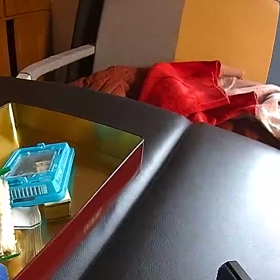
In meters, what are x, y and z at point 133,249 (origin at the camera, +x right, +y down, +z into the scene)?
(-0.006, 0.122, 0.273)

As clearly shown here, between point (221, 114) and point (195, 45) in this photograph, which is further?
point (195, 45)

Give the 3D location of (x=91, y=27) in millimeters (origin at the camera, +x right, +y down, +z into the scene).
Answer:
(-226, -580, 1220)

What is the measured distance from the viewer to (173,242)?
0.29 m

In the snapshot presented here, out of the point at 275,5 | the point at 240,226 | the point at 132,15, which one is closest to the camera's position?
the point at 240,226

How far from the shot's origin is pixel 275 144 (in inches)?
24.02

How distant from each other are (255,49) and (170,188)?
0.80 m

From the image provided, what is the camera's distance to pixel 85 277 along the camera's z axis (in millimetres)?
237

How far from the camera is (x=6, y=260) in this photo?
0.19 meters

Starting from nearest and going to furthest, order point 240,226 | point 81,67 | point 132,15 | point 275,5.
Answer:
point 240,226
point 275,5
point 132,15
point 81,67

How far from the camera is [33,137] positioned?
44.2 cm

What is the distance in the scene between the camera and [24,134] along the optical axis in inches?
17.74

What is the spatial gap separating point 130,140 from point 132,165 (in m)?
0.04

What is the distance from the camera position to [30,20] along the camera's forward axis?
1.32 meters

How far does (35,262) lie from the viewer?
0.602 feet

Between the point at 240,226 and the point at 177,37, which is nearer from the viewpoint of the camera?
the point at 240,226

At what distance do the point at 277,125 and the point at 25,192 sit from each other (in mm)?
621

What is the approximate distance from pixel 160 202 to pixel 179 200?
0.092ft

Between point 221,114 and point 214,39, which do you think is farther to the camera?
point 214,39

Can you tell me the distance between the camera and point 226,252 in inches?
11.04

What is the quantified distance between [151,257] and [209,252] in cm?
7.0

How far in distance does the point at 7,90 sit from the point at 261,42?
0.91 metres

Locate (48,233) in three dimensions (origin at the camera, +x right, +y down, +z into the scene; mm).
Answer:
(-95, 95, 245)
